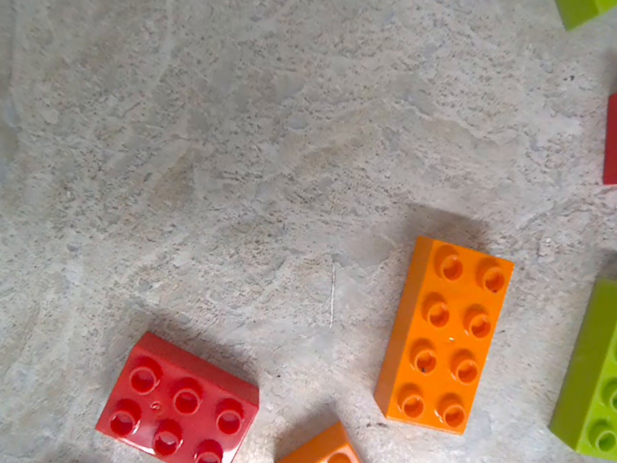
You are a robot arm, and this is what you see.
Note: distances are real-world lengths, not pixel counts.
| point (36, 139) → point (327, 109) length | 99 mm |
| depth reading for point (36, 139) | 172 mm |
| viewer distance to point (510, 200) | 186 mm |
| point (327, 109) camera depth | 178 mm |
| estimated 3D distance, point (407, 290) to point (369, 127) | 57 mm |
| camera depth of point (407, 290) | 179 mm |
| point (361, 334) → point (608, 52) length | 134 mm |
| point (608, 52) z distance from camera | 185 mm |
